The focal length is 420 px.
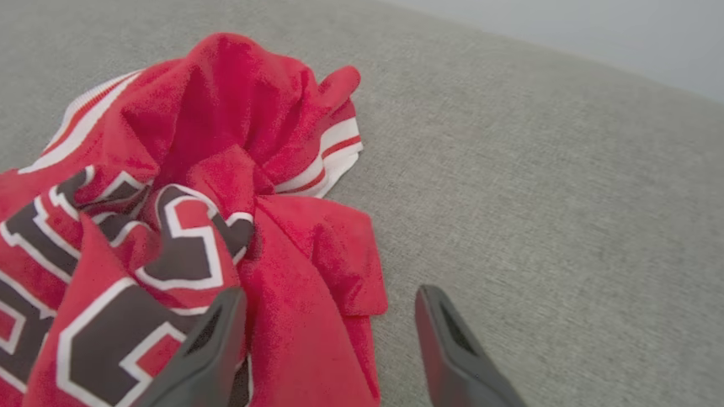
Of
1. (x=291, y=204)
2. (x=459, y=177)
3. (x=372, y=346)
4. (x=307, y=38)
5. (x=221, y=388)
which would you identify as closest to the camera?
(x=221, y=388)

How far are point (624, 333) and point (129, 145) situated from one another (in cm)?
20.3

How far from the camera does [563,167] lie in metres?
0.235

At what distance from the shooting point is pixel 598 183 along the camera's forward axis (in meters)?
0.229

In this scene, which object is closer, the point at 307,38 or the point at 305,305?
the point at 305,305

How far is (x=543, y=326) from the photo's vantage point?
17.9cm

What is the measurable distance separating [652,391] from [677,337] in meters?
0.028

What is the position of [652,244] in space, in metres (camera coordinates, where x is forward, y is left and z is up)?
(0.207, -0.135, -0.019)

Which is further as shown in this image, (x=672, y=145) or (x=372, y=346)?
(x=672, y=145)

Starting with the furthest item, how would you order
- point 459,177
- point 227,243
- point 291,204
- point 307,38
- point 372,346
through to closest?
1. point 307,38
2. point 459,177
3. point 372,346
4. point 291,204
5. point 227,243

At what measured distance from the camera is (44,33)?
0.326 m

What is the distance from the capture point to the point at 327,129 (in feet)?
0.681

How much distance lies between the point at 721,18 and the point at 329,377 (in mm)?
451

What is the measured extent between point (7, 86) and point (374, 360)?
32.8 cm

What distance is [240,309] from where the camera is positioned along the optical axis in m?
0.094

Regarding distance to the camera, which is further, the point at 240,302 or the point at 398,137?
the point at 398,137

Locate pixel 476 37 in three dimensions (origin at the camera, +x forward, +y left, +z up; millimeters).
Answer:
(324, -84, 122)

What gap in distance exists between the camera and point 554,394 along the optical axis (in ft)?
0.536

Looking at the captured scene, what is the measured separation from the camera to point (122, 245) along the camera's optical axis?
0.361 ft

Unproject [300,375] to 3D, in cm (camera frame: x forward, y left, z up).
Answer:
(11.7, 1.8, -5.0)

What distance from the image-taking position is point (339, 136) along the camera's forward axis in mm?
215

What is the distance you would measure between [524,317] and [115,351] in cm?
15.5

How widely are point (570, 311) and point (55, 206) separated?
19.4cm
